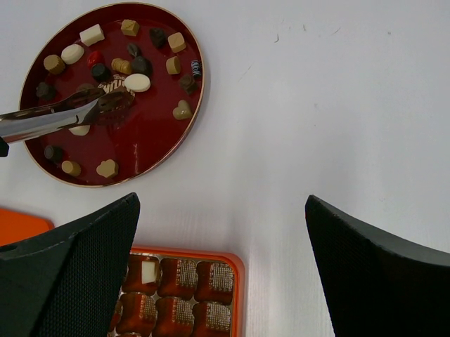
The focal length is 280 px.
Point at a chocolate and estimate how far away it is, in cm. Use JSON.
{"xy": [158, 38], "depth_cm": 42.2}
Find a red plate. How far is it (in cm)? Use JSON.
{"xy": [139, 143], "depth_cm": 39.9}
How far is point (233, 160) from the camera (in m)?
0.37
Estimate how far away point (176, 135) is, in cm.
39.1
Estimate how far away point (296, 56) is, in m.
0.39
